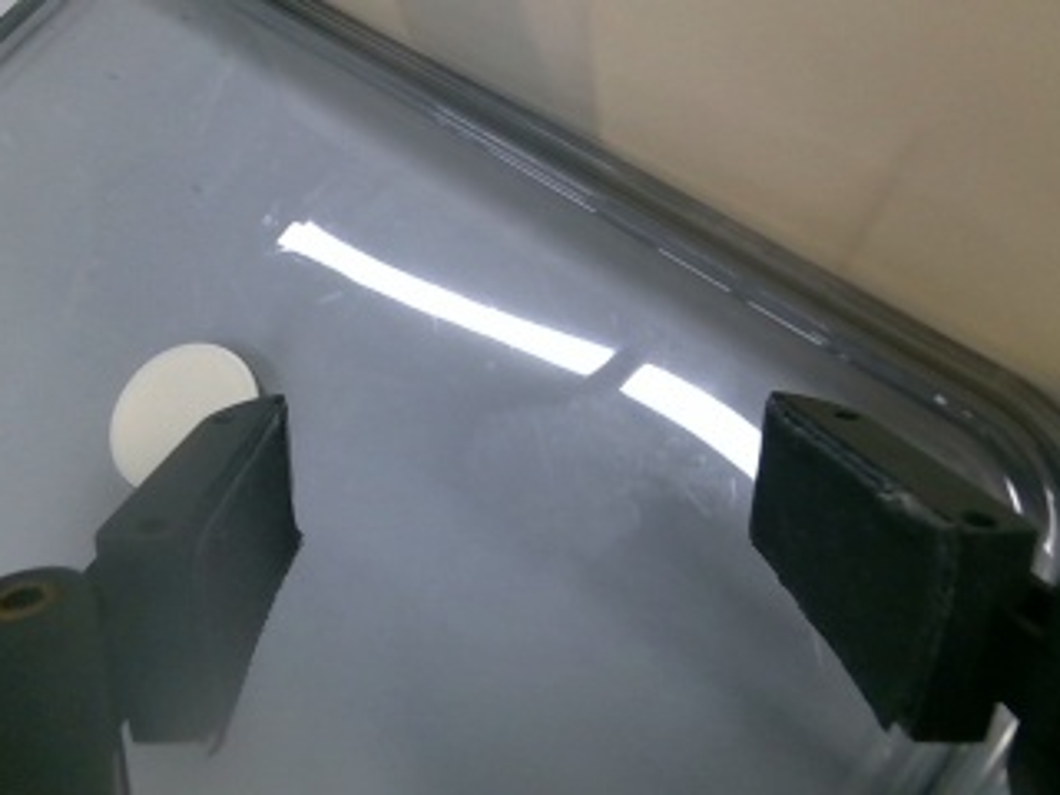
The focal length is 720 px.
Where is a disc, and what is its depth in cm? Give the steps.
Location: (180, 405)
Edge pixels: (110, 447), (235, 354)
Apparent size = sqrt((235 - 110)^2 + (447 - 354)^2) = 156 px
Physical size ≈ 3.4 cm
Depth = focal length * physical size / apparent size = 720 * 3.4 / 156 = 15.7 cm
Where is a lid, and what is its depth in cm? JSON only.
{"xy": [455, 498], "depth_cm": 14.2}
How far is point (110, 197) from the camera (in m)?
0.189
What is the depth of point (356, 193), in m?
0.173
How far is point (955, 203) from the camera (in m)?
0.108
